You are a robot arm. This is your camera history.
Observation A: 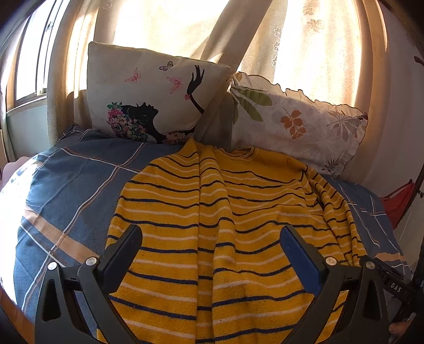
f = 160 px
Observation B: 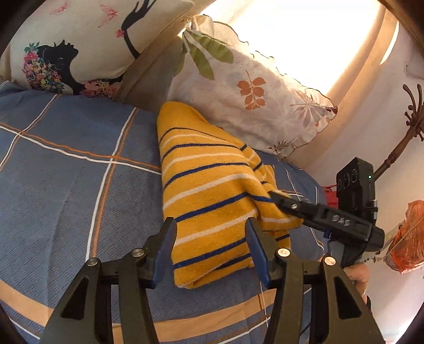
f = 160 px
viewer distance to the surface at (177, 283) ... 11.4 cm
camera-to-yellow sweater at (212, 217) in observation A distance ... 24.4 cm
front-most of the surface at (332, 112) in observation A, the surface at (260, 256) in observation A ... The surface at (260, 256) in observation A
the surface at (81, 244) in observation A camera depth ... 16.1 cm
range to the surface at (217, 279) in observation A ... 15.1 cm
